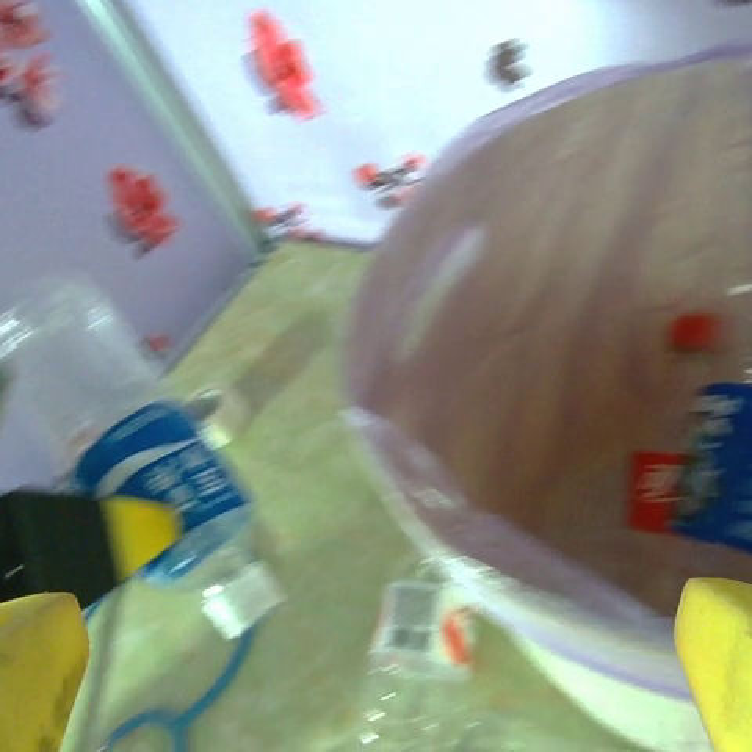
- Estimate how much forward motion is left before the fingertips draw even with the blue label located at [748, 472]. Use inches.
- 6.6 inches
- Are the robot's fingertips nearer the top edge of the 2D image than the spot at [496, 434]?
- no
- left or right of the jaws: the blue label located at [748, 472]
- right
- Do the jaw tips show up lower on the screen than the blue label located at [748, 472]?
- yes
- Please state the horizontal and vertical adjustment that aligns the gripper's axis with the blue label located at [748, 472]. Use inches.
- right by 6.9 inches; down by 3.4 inches
